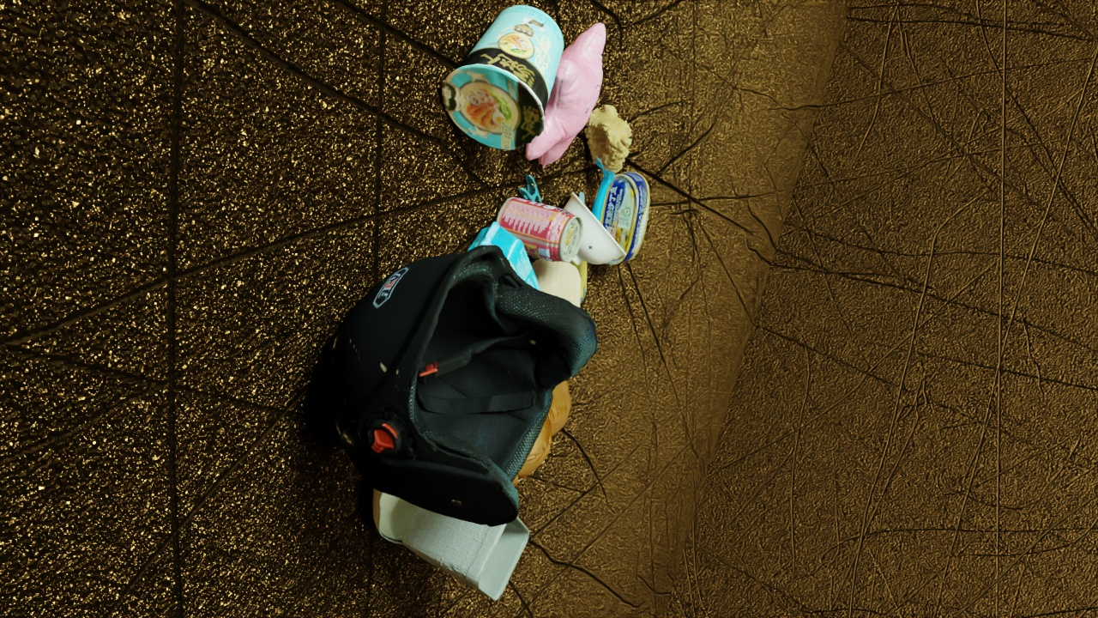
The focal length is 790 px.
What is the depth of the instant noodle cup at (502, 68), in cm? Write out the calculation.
Edge pixels: (556, 23), (465, 134)
Actual span parallel to the image plane ≈ 14.9 cm
Span in pixels = √((556 − 465)² + (134 − 23)²) = 144 px
Depth = focal length × actual span ÷ span in pixels = 790 × 14.9 ÷ 144 = 81.7 cm
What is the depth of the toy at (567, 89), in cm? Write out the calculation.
Edge pixels: (601, 23), (545, 166)
Actual span parallel to the image plane ≈ 18.9 cm
Span in pixels = √((601 − 545)² + (166 − 23)²) = 154 px
Depth = focal length × actual span ÷ span in pixels = 790 × 18.9 ÷ 154 = 97.0 cm
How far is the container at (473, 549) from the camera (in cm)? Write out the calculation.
Edge pixels: (418, 512), (515, 567)
Actual span parallel to the image plane ≈ 13.1 cm
Span in pixels = √((515 − 418)² + (567 − 512)²) = 112 px
Depth = focal length × actual span ÷ span in pixels = 790 × 13.1 ÷ 112 = 92.4 cm
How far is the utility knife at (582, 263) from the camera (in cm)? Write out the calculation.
Edge pixels: (581, 191), (581, 305)
Actual span parallel to the image plane ≈ 17.8 cm
Span in pixels = 305 − 191 = 114 px
Depth = focal length × actual span ÷ span in pixels = 790 × 17.8 ÷ 114 = 123.4 cm
